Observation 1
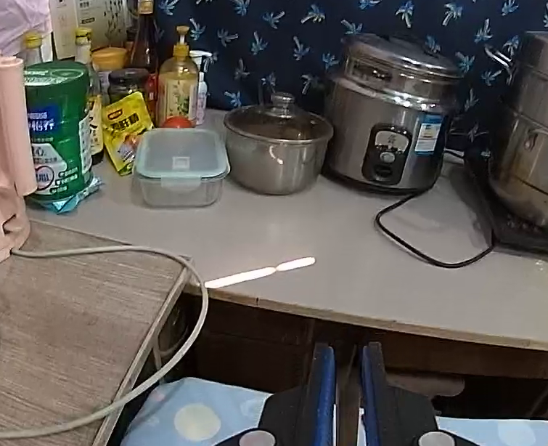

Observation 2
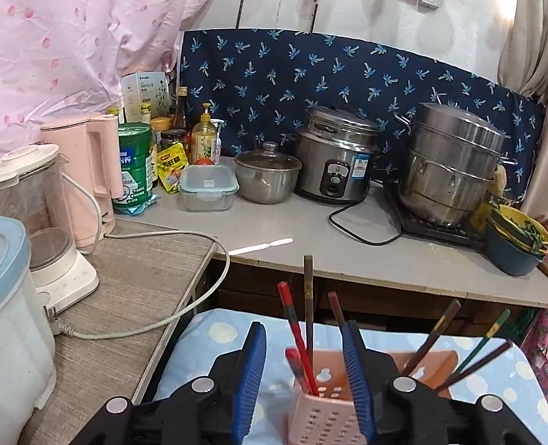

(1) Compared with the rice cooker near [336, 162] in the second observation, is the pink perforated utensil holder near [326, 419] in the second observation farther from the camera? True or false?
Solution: False
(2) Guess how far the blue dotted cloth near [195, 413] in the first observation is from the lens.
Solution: 42.7 cm
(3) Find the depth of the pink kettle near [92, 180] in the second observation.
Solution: 47.0 cm
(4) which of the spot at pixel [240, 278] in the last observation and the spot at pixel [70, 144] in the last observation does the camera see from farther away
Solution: The spot at pixel [240, 278] in the last observation
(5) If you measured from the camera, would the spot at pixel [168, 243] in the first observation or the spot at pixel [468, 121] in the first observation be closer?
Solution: The spot at pixel [168, 243] in the first observation
